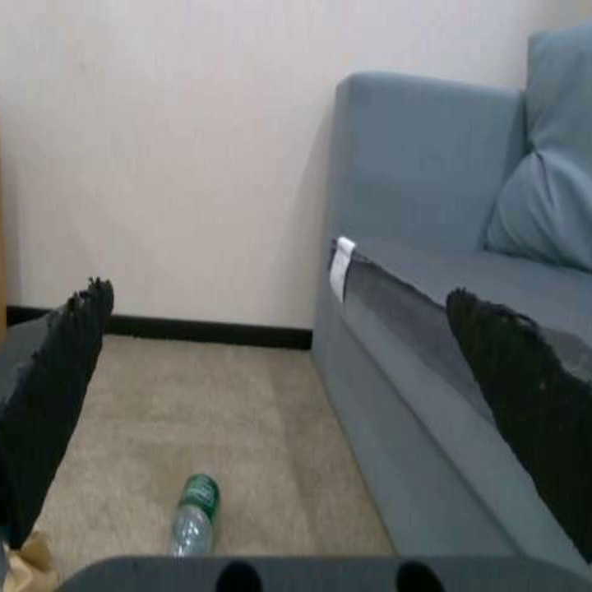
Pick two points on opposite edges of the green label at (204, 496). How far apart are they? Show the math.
Actual span ≈ 5.2 cm
Edge pixels: (185, 487), (218, 503)
Apparent span = sqrt((218 - 185)^2 + (503 - 487)^2) = 37 px
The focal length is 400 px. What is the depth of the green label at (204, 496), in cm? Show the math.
Depth = focal length * actual span / apparent span = 400 * 5.2 / 37 = 56.2 cm
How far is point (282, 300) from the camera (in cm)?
118.1
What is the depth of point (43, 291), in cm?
110.6
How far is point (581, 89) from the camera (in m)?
0.839
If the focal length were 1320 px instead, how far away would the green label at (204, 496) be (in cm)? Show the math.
Depth = focal length * actual span / apparent span = 1320 * 5.2 / 37 = 185.5 cm
